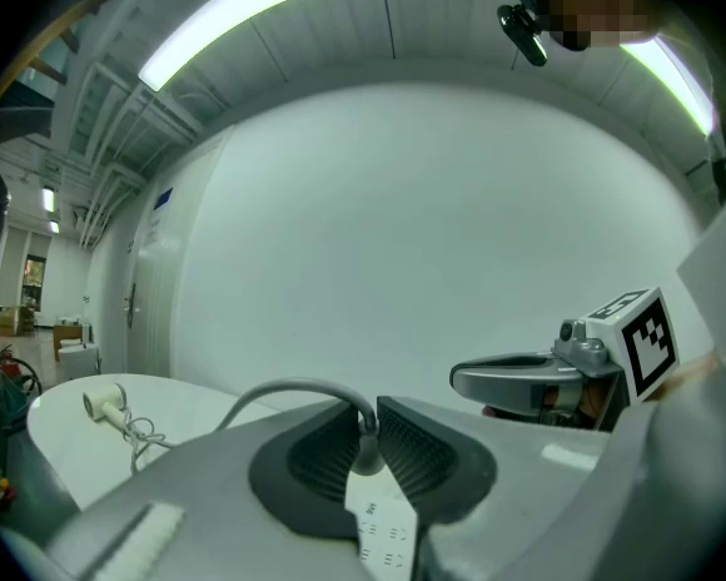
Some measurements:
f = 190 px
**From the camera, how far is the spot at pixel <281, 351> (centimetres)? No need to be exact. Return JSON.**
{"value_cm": 52}

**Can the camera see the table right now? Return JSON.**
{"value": true}

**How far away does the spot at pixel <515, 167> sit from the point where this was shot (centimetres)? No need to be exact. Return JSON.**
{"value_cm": 45}

